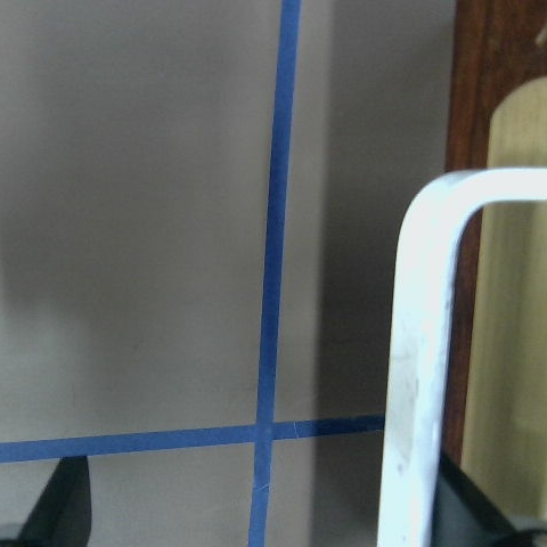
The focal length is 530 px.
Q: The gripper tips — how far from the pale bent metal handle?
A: 91 millimeters.
